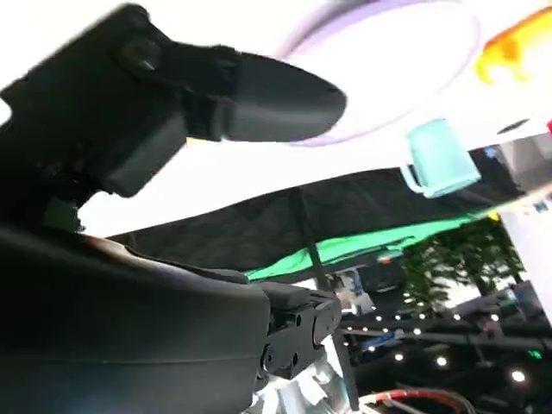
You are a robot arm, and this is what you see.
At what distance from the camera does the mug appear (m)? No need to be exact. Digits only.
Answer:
0.5
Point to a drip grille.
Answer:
No drip grille visible
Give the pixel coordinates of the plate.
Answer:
(388, 60)
